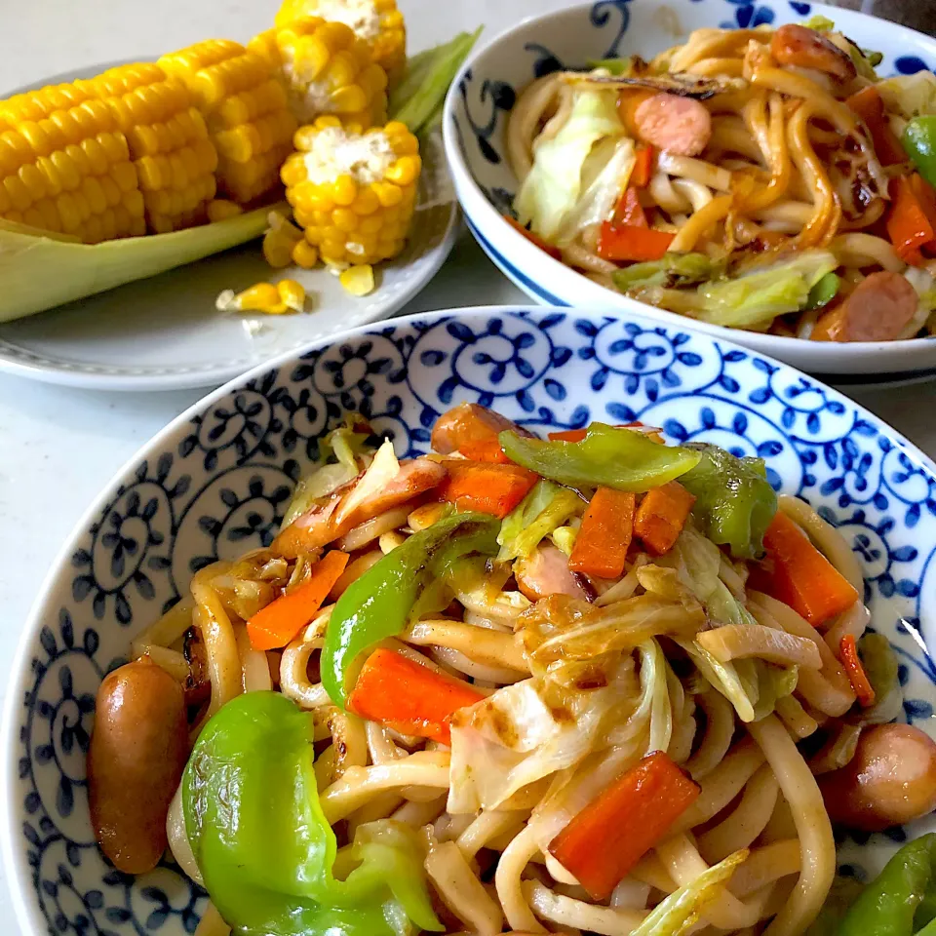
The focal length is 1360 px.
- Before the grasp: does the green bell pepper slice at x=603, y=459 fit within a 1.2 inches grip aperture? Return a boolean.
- true
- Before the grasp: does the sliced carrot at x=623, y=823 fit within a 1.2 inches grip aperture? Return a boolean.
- true
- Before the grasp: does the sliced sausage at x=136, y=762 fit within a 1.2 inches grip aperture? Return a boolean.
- true
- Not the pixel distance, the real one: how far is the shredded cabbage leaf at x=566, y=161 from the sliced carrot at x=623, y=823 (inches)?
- 8.3 inches
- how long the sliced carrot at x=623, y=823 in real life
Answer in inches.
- 1.1 inches
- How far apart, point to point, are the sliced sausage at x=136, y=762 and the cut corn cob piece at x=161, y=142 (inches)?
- 7.6 inches
